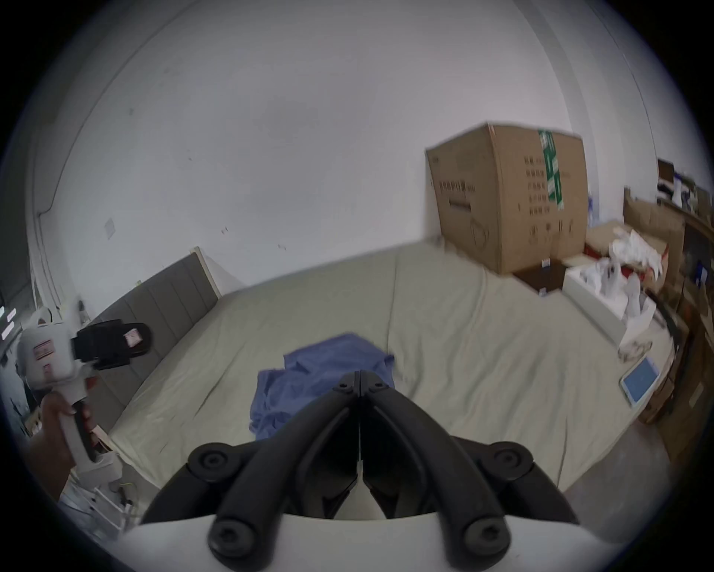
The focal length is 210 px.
Pixel (452, 215) has a depth from the camera of 923 mm.
Relative to the camera, pixel (521, 232) sits at a depth of 550 mm.
Looking through the camera, pixel (253, 278) is about 1264 mm away.
In the comparison between pixel (362, 153) and pixel (519, 403), the closer to the camera is pixel (519, 403).
Pixel (208, 305) has a depth from the camera of 1135 mm.
The estimated depth of pixel (427, 304) from the camera is 608 mm.
A string stretched from pixel (452, 215) to pixel (427, 304) would measure 567 mm.
Between pixel (208, 305) and pixel (519, 403), the distance is 1518 mm.
